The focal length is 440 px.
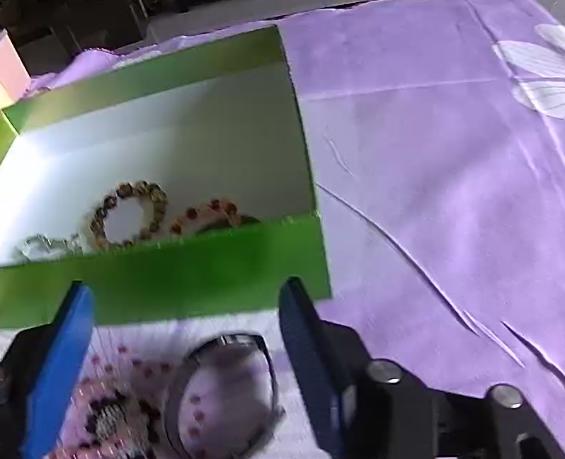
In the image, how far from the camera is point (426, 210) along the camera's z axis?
267 mm

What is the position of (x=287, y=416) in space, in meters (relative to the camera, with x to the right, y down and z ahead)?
(0.006, 0.093, 0.204)

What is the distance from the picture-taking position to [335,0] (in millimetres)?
1496

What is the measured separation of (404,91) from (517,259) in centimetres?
18.0

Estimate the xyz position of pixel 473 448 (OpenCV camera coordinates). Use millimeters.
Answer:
(38, 42, 70)

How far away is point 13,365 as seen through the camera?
0.076m

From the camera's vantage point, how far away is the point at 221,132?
0.356 meters

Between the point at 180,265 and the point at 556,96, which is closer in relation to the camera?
the point at 180,265

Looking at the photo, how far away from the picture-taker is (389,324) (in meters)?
0.226

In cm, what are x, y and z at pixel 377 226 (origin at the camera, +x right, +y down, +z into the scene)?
(6.0, -0.1, 26.9)

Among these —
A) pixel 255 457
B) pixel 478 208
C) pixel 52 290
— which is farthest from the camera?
pixel 478 208

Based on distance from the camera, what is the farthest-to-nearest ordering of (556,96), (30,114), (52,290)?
(30,114) > (556,96) > (52,290)

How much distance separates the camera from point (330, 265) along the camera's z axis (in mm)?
257

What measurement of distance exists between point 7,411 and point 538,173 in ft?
1.023

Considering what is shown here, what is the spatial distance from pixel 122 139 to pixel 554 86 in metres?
0.400

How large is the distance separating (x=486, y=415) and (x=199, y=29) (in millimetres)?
1752

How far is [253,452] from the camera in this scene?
7.28 inches

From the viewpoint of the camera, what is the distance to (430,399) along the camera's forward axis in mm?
75

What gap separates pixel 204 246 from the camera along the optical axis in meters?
0.195

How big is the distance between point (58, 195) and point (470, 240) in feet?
1.081

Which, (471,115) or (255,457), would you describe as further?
(471,115)

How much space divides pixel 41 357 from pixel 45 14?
3118mm

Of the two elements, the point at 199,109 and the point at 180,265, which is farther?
the point at 199,109
